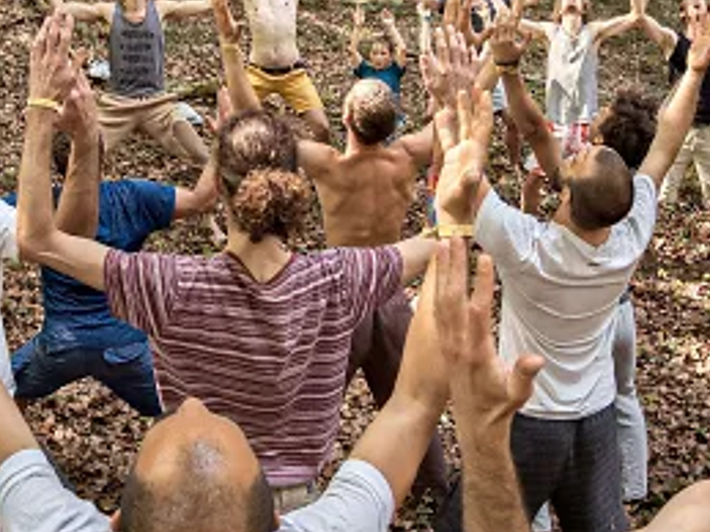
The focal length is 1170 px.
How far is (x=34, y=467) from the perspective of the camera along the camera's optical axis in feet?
8.09

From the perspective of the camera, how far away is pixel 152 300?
4055 mm

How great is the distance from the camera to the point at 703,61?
185 inches

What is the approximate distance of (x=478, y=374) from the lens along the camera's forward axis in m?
2.32

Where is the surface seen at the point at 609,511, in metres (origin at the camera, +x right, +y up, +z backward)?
(1.10, -1.07, -5.49)

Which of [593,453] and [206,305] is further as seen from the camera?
[593,453]

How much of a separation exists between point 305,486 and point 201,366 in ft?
2.09

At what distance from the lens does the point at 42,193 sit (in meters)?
3.70

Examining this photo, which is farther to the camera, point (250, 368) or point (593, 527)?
point (593, 527)

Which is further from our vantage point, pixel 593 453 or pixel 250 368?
pixel 593 453

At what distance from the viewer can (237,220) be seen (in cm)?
402

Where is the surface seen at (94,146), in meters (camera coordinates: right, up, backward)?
(-0.98, 0.45, -4.27)

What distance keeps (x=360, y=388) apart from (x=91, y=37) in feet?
22.9

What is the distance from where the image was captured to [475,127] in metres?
3.46

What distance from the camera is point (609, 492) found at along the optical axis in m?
5.47

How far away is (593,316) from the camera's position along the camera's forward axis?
5124mm

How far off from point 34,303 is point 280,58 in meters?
3.22

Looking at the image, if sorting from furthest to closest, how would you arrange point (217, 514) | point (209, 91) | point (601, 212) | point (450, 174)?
point (209, 91)
point (601, 212)
point (450, 174)
point (217, 514)

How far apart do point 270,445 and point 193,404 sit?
2027 mm

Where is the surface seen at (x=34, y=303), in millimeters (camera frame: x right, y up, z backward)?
(-2462, -285, -8766)

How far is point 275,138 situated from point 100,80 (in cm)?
802

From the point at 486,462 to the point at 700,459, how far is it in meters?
5.99

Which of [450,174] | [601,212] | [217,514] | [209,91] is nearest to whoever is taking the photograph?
[217,514]
